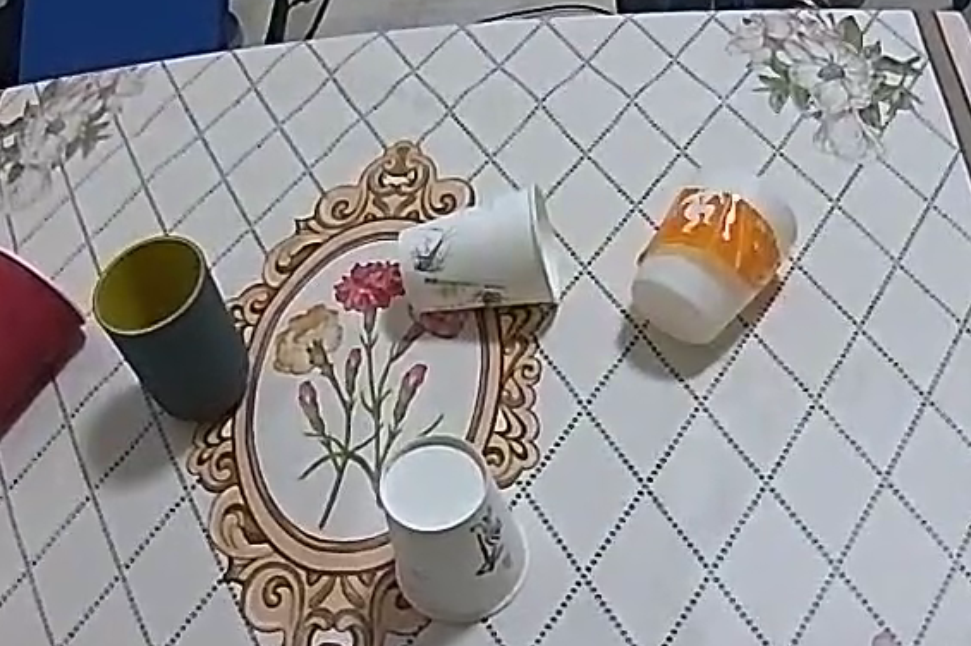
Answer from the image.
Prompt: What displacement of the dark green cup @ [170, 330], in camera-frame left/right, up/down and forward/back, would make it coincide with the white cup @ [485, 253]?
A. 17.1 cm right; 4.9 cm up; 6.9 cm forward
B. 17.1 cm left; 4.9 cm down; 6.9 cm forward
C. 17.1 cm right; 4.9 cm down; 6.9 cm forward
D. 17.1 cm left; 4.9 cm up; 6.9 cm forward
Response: A.

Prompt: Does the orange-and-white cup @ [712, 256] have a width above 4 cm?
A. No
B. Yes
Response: B.

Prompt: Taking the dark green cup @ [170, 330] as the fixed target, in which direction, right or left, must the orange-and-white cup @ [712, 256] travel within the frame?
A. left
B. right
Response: A.

